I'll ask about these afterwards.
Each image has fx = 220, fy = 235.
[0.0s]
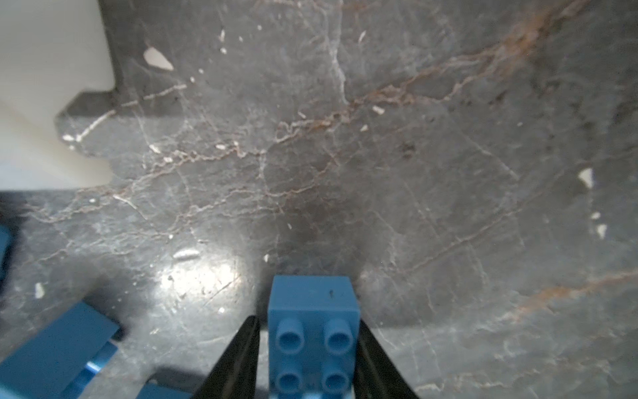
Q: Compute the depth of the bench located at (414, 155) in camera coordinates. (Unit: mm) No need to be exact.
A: 82
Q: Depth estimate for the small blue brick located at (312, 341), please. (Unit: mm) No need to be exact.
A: 77
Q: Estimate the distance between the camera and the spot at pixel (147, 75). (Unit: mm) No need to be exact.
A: 73
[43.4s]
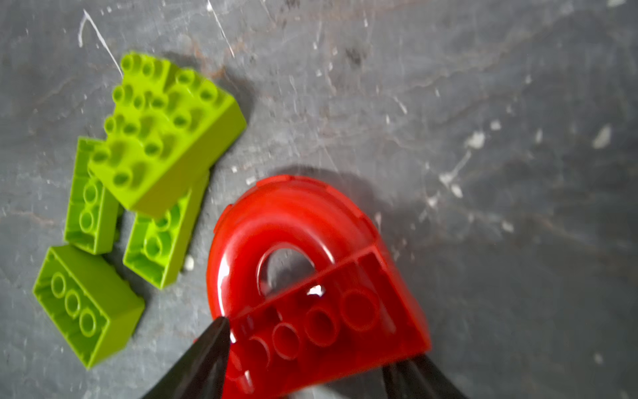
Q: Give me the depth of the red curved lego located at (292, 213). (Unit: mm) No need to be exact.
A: 86
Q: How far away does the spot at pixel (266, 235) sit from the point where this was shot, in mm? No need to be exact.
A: 93
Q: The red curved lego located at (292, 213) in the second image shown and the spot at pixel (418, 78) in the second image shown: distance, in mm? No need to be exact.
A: 77
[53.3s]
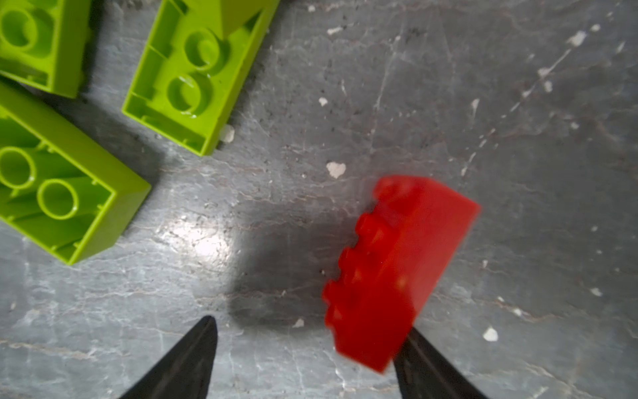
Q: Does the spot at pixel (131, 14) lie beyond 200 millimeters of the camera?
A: Nope.
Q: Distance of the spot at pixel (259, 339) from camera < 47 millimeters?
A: Nope.
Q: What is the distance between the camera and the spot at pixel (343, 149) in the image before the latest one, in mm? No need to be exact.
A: 105
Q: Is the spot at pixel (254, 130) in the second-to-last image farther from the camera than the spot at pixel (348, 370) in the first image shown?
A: Yep.
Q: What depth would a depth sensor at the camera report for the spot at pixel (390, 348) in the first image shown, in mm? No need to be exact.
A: 104
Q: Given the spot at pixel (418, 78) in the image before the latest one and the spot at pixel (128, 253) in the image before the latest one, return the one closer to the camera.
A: spot at pixel (418, 78) in the image before the latest one
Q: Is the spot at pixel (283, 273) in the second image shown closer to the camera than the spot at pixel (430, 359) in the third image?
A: Nope.
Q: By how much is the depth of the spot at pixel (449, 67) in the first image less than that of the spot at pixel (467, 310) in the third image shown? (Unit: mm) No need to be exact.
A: 36
